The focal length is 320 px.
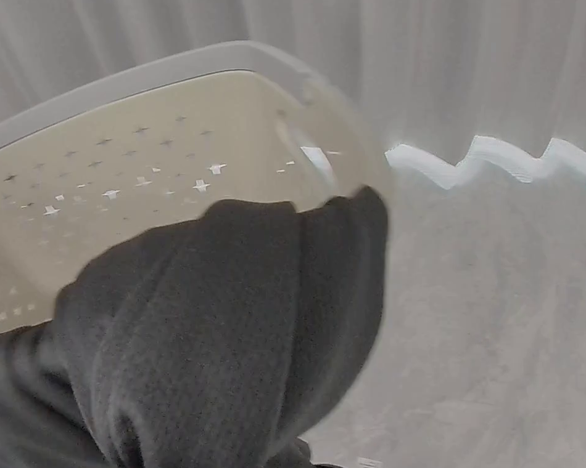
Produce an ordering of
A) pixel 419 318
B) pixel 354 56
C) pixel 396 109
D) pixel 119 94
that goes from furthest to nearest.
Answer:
pixel 396 109 → pixel 354 56 → pixel 419 318 → pixel 119 94

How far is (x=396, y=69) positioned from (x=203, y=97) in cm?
42.7

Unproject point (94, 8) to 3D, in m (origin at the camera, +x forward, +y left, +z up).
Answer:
(0.441, 0.311, 0.423)

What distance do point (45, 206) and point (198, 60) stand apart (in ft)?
0.733

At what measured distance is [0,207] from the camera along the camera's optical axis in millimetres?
253

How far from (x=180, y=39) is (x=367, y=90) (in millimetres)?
332

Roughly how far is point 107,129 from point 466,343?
0.504m

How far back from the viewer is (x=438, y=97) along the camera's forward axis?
602 mm

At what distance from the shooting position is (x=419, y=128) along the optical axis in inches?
25.93

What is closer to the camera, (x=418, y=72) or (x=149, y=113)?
(x=149, y=113)

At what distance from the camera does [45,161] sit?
253 millimetres

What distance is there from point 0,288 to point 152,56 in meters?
0.438

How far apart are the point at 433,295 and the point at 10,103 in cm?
89.1

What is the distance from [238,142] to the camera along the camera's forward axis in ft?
0.959

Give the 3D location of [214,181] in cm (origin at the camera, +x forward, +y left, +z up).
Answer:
(32.6, 7.8, 5.6)

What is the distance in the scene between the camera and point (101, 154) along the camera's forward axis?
271mm

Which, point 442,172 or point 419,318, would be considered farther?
point 442,172

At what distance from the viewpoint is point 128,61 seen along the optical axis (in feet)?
1.591

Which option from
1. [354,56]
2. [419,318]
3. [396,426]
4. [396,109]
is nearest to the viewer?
[396,426]

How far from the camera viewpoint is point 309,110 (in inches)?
7.44

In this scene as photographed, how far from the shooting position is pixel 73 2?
0.432 m

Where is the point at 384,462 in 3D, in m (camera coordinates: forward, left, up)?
(0.317, -0.120, -0.246)

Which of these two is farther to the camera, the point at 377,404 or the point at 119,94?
the point at 377,404
